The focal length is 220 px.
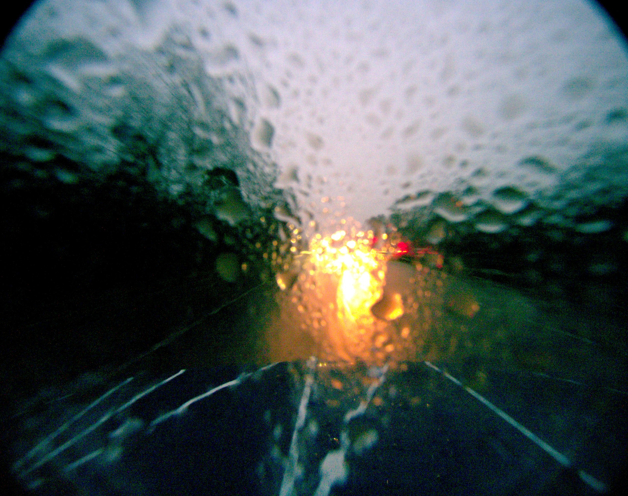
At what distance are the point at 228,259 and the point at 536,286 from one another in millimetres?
22517

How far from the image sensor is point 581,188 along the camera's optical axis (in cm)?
2694

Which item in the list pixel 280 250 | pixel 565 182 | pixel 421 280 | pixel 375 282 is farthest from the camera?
pixel 280 250

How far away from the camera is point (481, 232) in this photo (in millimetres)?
43134

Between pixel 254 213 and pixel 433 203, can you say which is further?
pixel 433 203

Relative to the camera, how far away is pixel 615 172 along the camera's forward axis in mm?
23172

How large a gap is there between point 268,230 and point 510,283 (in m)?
41.1

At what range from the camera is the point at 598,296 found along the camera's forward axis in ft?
23.2

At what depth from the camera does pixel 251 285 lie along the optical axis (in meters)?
10.4

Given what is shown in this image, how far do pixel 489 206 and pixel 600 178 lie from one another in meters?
16.2

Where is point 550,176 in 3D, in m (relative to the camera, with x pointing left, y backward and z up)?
(-29.79, -27.98, 9.32)

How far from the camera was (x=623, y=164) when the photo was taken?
2242 cm

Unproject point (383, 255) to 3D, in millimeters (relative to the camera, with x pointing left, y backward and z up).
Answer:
(-9990, -32326, -691)

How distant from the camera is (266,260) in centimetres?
3245

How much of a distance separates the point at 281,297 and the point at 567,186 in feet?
119

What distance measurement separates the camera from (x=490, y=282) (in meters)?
10.9

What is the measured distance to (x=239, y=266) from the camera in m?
21.6

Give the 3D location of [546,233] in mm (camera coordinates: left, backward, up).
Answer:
(-28880, -27471, 2068)

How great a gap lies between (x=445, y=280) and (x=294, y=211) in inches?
1453

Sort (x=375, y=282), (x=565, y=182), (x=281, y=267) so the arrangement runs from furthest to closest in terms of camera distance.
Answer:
(x=565, y=182)
(x=281, y=267)
(x=375, y=282)

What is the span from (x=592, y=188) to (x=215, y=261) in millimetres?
40340

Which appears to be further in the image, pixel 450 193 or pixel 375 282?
pixel 450 193

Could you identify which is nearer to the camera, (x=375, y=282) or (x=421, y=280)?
(x=375, y=282)
